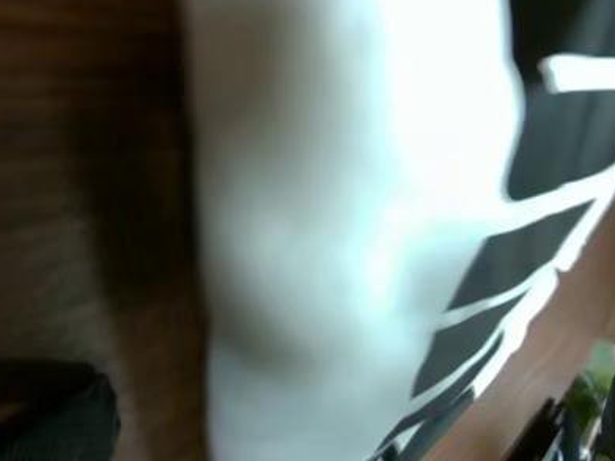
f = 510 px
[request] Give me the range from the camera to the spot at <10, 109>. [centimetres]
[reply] It's about 7.4 centimetres away.
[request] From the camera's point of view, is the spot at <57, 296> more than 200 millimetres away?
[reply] No
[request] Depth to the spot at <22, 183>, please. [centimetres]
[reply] I'd say 7.9 centimetres.
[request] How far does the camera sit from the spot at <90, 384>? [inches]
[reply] Somewhere near 3.7 inches.
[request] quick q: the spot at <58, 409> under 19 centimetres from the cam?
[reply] Yes
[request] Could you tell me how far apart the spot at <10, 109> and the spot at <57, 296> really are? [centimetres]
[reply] Estimated: 3.1 centimetres.
